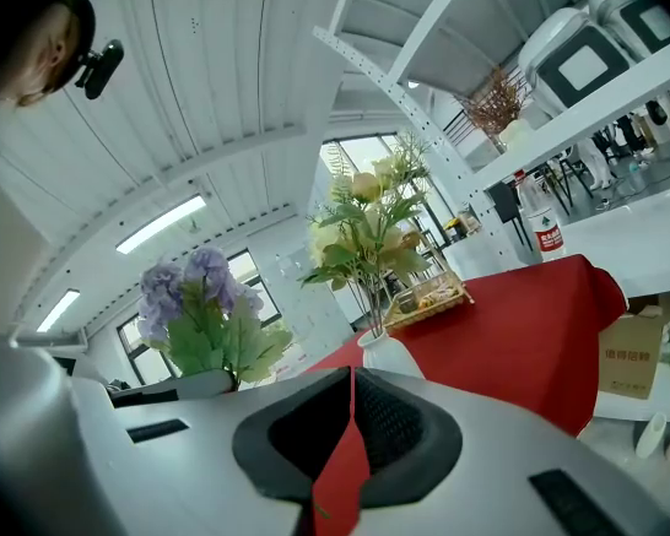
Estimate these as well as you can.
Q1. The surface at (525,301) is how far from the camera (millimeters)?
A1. I'd say 231 millimeters.

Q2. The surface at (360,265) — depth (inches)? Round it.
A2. It's roughly 8 inches from the lens.

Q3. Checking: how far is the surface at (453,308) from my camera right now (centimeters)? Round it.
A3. It's roughly 40 centimeters from the lens.

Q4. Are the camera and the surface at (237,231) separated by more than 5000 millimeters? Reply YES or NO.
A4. NO

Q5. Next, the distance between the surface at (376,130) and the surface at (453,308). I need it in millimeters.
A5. I'd say 6428 millimeters.

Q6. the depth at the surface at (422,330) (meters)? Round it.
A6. About 0.39 meters.

